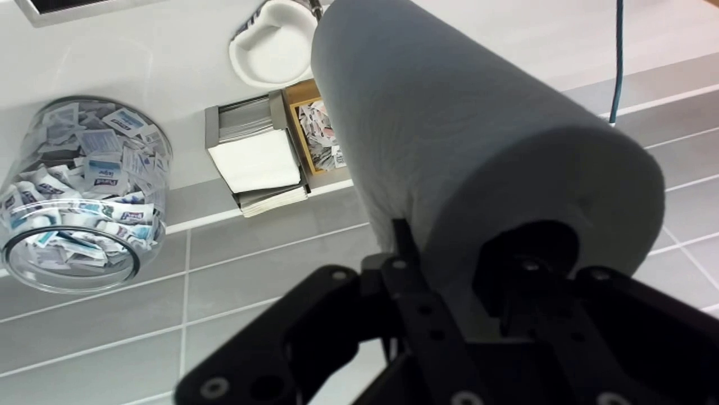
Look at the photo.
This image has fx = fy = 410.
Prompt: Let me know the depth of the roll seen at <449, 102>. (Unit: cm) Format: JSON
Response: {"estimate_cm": 14.7}

